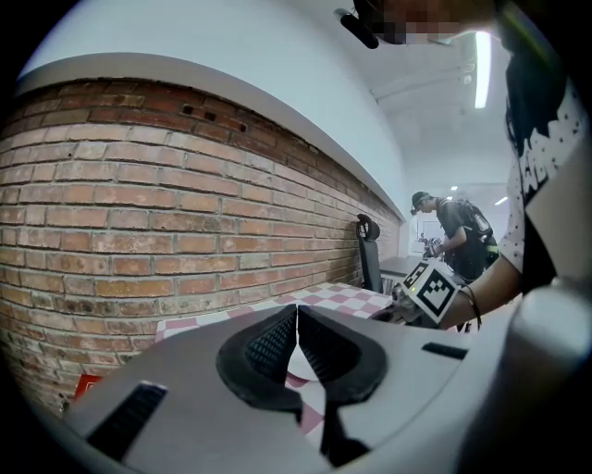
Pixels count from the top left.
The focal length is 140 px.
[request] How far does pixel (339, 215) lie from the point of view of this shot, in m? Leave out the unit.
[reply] 0.825
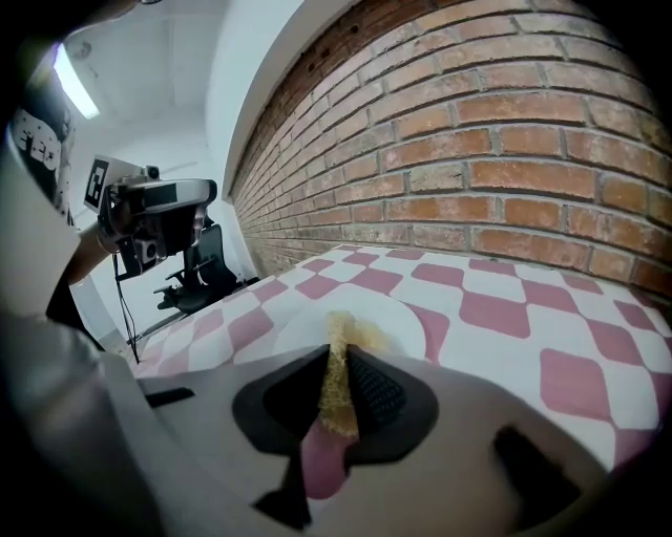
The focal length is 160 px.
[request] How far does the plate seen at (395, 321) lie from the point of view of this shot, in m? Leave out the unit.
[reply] 0.167
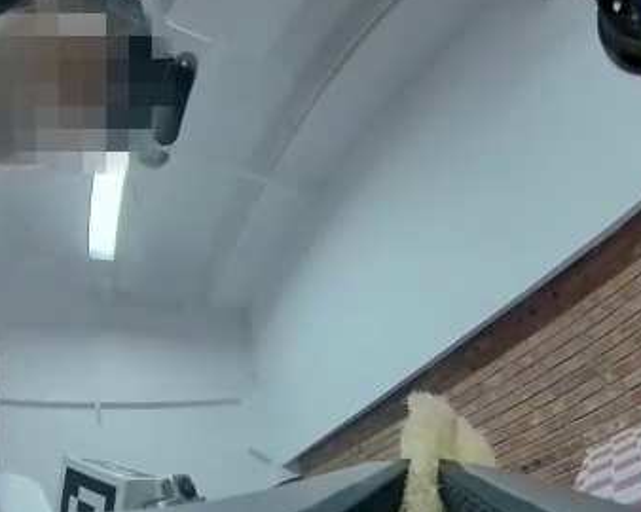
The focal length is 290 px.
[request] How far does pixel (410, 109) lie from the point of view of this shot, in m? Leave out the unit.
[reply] 1.883
